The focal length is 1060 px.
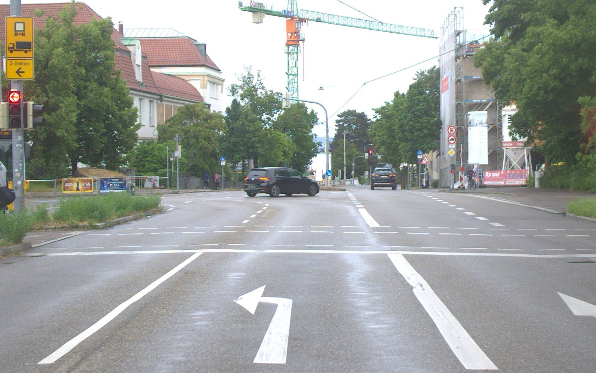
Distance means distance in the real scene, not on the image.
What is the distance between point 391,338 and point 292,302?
2.44m

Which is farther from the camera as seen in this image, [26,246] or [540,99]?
[540,99]

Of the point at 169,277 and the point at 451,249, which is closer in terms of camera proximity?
the point at 169,277

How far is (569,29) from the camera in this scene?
52.1 metres

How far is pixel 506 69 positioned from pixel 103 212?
1787 inches

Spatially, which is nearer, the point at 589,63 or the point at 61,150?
the point at 589,63

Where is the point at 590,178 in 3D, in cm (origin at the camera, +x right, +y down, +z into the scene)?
(1519, -21, 5493)

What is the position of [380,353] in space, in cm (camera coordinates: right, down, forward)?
(69, 138, 866)

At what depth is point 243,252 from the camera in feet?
59.0

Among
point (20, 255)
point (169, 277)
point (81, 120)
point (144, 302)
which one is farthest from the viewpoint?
point (81, 120)

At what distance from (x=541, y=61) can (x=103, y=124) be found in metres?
33.6

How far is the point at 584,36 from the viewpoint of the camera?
173 ft

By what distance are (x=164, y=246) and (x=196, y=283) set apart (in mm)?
6433

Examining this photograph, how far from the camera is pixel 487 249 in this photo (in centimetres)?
1923

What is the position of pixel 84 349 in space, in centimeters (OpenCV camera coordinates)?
(-173, 135, 868)

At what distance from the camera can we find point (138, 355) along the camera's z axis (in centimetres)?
847

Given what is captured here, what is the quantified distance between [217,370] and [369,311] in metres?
3.61

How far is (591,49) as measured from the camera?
5345 cm

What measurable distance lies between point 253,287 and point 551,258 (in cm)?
674

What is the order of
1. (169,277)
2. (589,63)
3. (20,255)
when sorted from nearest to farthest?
(169,277) < (20,255) < (589,63)

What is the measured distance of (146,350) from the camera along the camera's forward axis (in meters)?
8.77

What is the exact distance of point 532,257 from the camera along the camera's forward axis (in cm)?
1783

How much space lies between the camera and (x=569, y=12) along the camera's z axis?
186 feet
